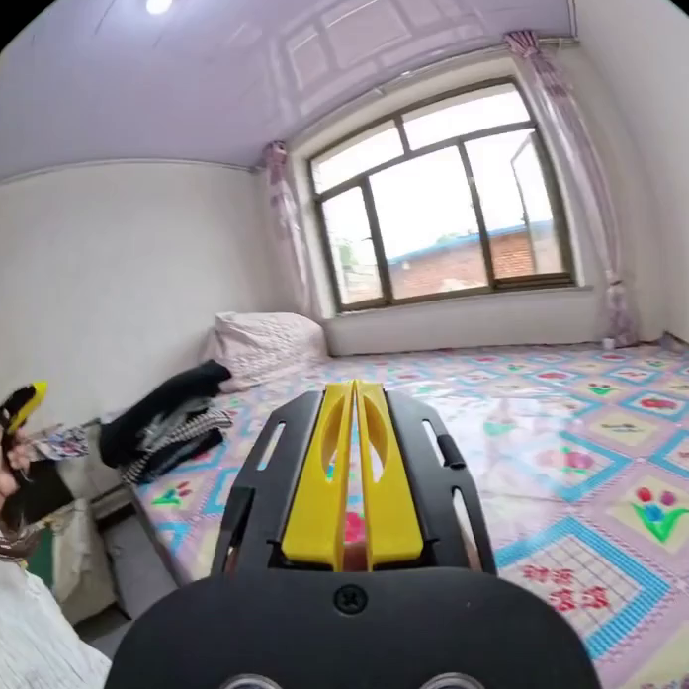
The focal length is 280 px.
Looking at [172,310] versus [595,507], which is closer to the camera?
[595,507]

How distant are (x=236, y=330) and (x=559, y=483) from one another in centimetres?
192.3

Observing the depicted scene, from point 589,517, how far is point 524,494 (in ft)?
0.425

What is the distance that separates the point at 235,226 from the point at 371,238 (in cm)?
123.7

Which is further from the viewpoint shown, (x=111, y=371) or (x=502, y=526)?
(x=111, y=371)

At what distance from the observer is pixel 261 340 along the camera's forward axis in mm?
1968

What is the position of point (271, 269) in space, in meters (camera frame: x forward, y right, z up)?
(2.601, -0.690, 0.720)

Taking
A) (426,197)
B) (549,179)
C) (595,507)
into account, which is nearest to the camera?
(595,507)

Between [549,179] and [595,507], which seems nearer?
[595,507]

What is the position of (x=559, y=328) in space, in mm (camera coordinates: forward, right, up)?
(1388, 1279, 144)

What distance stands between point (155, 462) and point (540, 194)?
243.6cm

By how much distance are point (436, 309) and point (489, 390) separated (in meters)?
0.974

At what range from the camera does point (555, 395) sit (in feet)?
2.489

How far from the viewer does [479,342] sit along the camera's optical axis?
1.691m

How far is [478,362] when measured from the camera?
54.02 inches

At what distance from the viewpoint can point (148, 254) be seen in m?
1.857

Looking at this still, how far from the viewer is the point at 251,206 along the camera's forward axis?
2.543m

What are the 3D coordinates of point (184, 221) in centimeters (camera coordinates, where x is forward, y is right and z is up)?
(207.4, -133.4, 106.4)

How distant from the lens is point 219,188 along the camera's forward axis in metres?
2.317

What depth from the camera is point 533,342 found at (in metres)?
1.495

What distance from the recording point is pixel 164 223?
1.951 metres

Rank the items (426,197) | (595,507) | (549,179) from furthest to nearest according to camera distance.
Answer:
(426,197), (549,179), (595,507)

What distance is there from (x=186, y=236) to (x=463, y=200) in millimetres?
2137
